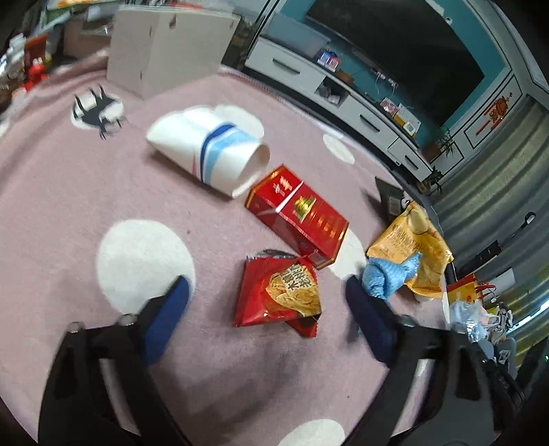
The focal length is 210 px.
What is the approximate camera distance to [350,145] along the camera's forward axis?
377 millimetres

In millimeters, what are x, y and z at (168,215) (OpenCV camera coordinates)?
(-72, -4, 145)

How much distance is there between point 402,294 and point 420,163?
207.6 cm

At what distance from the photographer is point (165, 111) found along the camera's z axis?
0.200 metres

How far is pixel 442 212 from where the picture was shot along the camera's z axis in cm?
193.7

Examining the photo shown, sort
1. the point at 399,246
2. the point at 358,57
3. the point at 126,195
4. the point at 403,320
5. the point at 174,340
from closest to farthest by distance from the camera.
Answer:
the point at 403,320, the point at 174,340, the point at 126,195, the point at 399,246, the point at 358,57

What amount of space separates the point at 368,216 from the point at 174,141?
0.254 metres

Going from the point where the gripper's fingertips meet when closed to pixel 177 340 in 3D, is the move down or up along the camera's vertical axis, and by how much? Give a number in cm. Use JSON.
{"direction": "down", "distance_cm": 3.8}

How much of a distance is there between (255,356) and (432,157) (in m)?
2.528

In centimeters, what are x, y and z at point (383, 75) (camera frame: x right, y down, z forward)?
(105.0, -130.0, 134.1)

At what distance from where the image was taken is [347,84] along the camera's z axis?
1323 millimetres

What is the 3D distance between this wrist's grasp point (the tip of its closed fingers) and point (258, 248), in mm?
38

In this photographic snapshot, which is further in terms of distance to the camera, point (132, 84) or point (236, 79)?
point (236, 79)

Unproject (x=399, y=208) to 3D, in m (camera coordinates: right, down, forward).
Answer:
(0.180, -0.017, 0.245)

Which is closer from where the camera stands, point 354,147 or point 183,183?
point 183,183

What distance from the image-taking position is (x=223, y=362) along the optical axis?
109mm

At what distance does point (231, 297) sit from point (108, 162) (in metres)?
0.151

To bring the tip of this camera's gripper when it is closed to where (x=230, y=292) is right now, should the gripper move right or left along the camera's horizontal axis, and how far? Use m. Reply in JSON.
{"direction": "left", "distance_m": 0.025}

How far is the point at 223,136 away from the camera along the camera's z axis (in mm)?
152

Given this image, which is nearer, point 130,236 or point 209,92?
point 130,236

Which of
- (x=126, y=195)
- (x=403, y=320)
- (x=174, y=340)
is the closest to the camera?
(x=403, y=320)

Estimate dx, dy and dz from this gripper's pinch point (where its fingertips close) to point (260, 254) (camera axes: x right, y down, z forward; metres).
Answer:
(-0.004, -0.009, 0.031)

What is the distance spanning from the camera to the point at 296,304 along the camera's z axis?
0.398ft

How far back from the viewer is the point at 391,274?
0.172m

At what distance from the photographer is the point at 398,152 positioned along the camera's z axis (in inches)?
63.94

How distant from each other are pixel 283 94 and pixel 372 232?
1.634 meters

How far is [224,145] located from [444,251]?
10.56 inches
